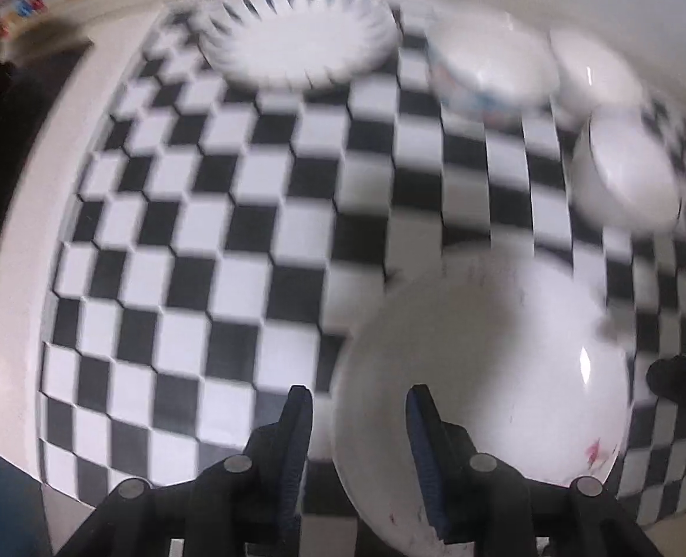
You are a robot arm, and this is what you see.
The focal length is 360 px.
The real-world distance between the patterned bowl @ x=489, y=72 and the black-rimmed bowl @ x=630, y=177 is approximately 6.6 in.
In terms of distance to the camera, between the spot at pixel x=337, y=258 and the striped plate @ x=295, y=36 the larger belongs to the striped plate @ x=295, y=36.
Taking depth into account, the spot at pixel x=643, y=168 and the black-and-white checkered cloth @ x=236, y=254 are 15.4 in apart.
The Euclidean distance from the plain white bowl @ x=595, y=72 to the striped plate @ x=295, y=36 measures 13.3 in.
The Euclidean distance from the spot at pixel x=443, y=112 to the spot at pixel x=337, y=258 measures 7.2 in.
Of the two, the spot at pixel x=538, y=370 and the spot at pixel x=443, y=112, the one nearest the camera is the spot at pixel x=538, y=370.
